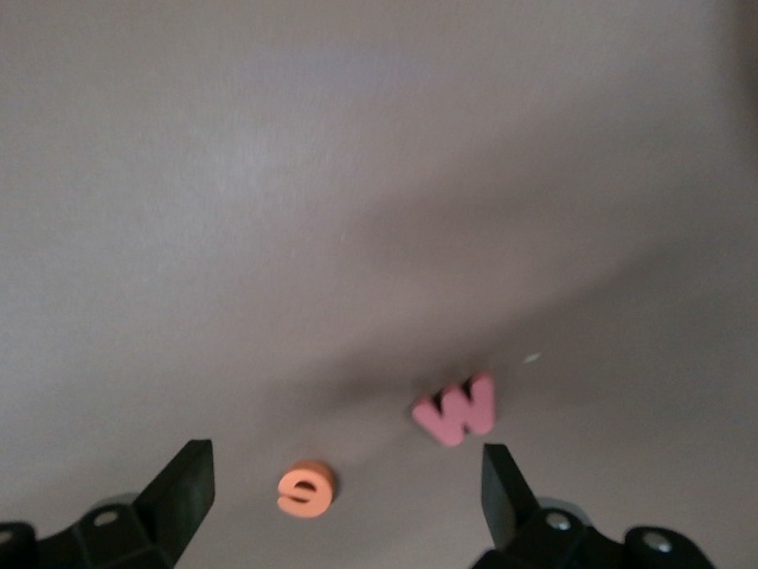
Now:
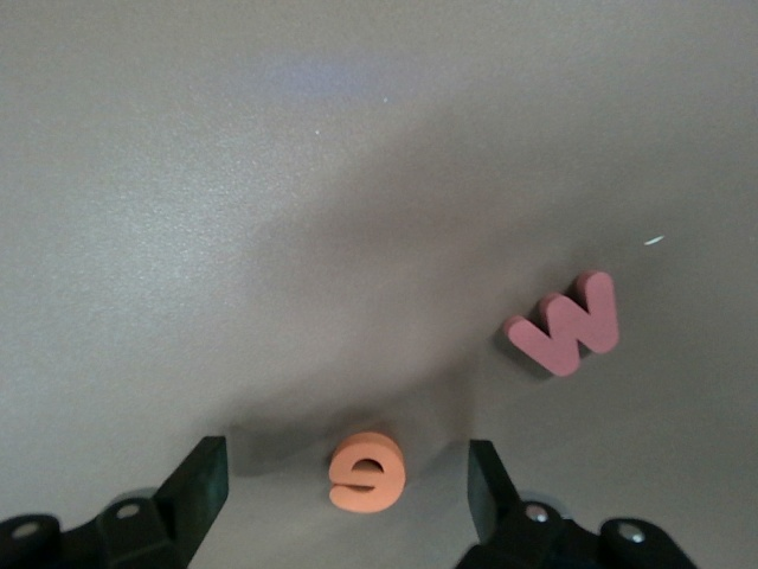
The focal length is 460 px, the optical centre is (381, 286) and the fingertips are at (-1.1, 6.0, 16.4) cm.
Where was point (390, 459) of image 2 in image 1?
[322, 485]
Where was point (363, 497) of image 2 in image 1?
[298, 506]
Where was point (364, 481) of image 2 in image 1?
[301, 496]
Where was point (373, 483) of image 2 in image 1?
[308, 498]
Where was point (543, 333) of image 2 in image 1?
[438, 414]
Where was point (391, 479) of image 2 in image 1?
[320, 499]
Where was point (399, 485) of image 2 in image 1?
[326, 503]
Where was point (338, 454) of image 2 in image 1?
[286, 474]
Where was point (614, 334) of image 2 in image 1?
[489, 422]
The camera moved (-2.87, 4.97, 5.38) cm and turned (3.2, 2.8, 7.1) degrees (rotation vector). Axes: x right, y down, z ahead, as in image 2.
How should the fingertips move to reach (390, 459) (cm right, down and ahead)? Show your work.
Same point in image 1: (322, 485)
Lens distortion: small
Without the rotation = (322, 485) rotated by (-3.2, -2.8, -7.1) degrees = (325, 525)
Disparity in y = 525 - 459 = 66 px
Pixels from centre = 525 - 286 = 239 px
Depth = (focal length * move down - pixels from centre * move ahead) / disparity = (460 * 4.97 - 239 * 5.38) / 66 = (2286.2 - 1285.82) / 66 = 1000.38 / 66 = 15.2 cm
Right of the camera = (x - centre x) * depth / focal length = (390 - 381) * 15.2 / 460 = 0.3 cm
Down from the camera = (y - centre y) * depth / focal length = (459 - 286) * 15.2 / 460 = 5.7 cm
Offset = (right, down, depth) - fingertips = (0.3, 5.7, 15.2) - (-1.1, 6.0, 16.4) = (1.4, -0.3, -1.2) cm
Between the fingers? yes
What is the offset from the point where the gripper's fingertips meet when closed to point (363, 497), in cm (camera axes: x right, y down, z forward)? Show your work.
Same point in image 1: (298, 506)
Lens distortion: small
Without the rotation = (298, 506) rotated by (-3.2, -2.8, -7.1) degrees = (302, 551)
Disparity in x = 302 - 363 = -61 px
Pixels from centre = 302 - 381 = -79 px
Depth = (focal length * move right - pixels from centre * move ahead) / disparity = (460 * (-2.87) - (-79) * 5.38) / (-61) = (-1320.2 - (-425.02)) / (-61) = -895.18 / (-61) = 14.7 cm
Right of the camera = (x - centre x) * depth / focal length = (363 - 381) * 14.7 / 460 = -0.6 cm
Down from the camera = (y - centre y) * depth / focal length = (497 - 286) * 14.7 / 460 = 6.7 cm
Offset = (right, down, depth) - fingertips = (-0.6, 6.7, 14.7) - (-1.1, 6.0, 16.4) = (0.5, 0.7, -1.7) cm
Between the fingers? yes
